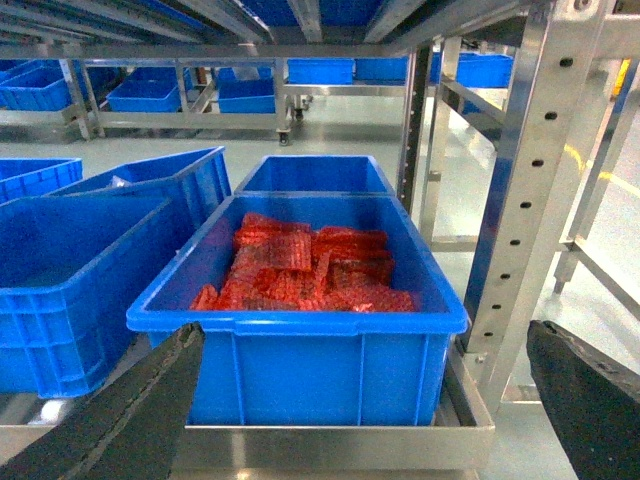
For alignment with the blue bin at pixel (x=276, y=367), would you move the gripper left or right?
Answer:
left
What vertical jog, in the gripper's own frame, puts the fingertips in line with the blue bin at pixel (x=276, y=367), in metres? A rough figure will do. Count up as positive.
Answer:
-0.25
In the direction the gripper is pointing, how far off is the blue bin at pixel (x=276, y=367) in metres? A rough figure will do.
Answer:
0.23
